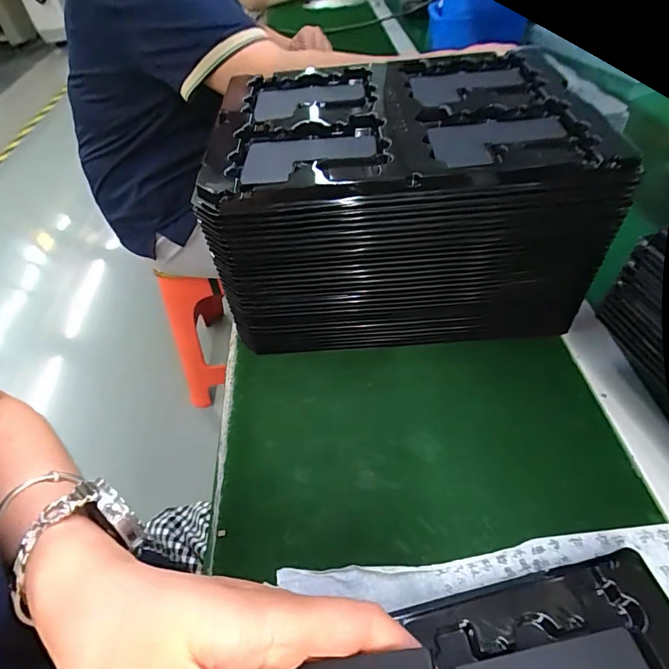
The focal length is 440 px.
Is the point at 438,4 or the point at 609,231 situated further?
the point at 438,4

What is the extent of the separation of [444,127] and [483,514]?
284mm

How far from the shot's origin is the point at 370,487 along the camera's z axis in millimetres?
312

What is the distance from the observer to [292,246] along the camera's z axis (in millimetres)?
315

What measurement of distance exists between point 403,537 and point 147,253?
77.3 centimetres

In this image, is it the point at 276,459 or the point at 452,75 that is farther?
the point at 452,75

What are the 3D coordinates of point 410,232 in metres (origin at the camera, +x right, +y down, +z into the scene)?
(0.054, -0.072, 0.312)

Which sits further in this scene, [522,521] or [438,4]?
[438,4]

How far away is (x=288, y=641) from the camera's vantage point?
0.156 meters

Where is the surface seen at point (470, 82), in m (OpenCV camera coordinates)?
(0.120, -0.223, 0.388)

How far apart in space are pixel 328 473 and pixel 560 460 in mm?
167

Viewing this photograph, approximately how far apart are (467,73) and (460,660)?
44.1 cm

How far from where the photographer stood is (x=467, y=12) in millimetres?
910

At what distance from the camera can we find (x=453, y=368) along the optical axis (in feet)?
1.217

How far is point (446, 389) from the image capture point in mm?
359

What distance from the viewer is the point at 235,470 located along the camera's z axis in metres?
0.328

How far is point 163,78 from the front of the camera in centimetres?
65.6

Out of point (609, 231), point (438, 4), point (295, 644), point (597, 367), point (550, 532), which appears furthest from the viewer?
point (438, 4)

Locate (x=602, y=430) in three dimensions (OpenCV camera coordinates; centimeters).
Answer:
(20.0, 7.1, 32.7)

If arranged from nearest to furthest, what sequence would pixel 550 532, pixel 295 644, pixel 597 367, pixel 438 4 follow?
pixel 295 644
pixel 550 532
pixel 597 367
pixel 438 4

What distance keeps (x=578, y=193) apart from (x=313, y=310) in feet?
0.685

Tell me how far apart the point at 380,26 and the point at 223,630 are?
1.353 m

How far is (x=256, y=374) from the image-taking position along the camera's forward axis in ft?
1.267
